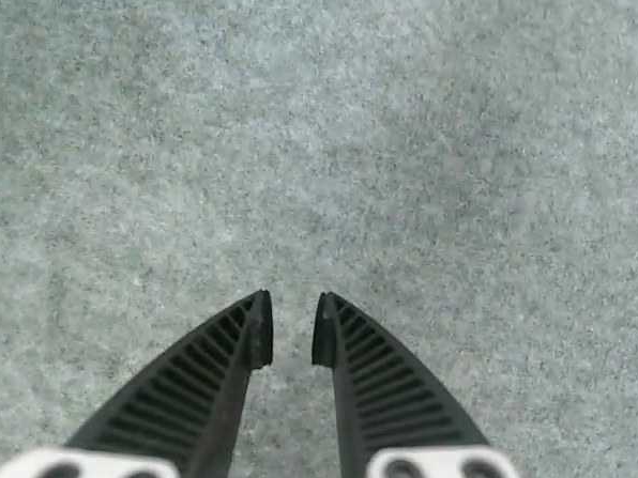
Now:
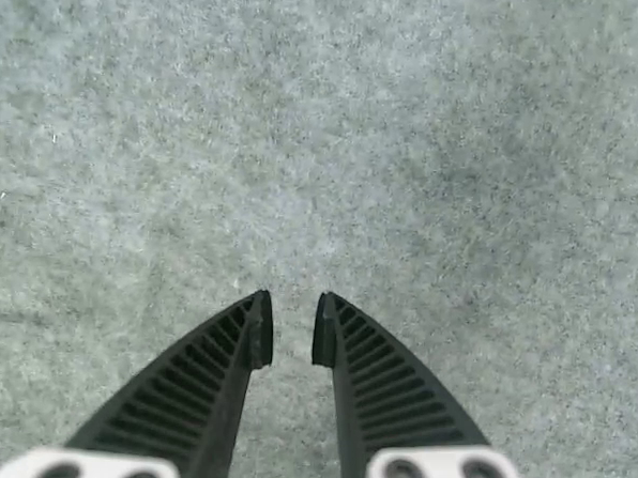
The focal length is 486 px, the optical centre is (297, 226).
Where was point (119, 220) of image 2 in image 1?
[11, 235]
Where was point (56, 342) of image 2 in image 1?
out of view
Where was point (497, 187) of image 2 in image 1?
[380, 158]
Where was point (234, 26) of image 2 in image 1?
[100, 35]
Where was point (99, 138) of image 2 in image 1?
out of view
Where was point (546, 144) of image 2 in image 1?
[420, 112]
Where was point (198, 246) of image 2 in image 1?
[95, 251]
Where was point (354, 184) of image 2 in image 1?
[242, 171]
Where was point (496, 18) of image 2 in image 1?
[351, 1]
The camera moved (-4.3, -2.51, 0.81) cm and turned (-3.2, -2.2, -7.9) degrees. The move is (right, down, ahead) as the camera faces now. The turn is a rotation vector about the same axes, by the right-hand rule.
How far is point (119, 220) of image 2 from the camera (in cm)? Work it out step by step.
In image 1: (11, 235)
Lens distortion: small
Without the rotation = (11, 235) rotated by (3.2, 2.2, 7.9) degrees = (38, 171)
Shift in x = 38 − 119 = -81 px
Pixels from centre = 38 − 297 = -259 px
Depth = (focal length × move right − pixels from centre × move ahead) / shift = (486 × (-4.3) − (-259) × 0.81) / (-81) = (-2089.8 − (-209.79)) / (-81) = -1880.01 / (-81) = 23.2 cm
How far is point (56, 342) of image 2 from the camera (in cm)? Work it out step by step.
In image 1: out of view, so can't triangulate
Estimated depth ≈ 24.1 cm
